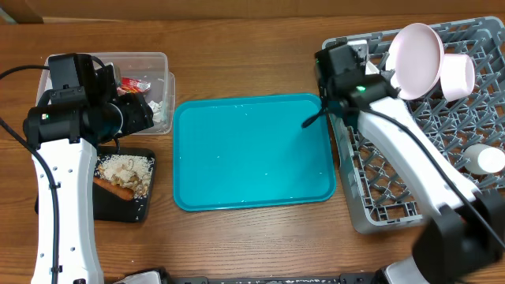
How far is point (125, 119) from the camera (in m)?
0.62
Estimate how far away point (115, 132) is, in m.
0.61
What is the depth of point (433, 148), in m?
0.48
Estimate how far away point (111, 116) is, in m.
0.58
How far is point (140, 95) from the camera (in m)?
0.65
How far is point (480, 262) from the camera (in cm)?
45.2
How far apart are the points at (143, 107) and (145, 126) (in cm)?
3.6
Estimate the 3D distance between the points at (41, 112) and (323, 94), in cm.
52.3
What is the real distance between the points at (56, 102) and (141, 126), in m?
0.15
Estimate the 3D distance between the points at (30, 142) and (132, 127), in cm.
20.1
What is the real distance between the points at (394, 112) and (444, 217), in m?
0.17
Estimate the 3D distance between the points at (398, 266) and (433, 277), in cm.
16.3
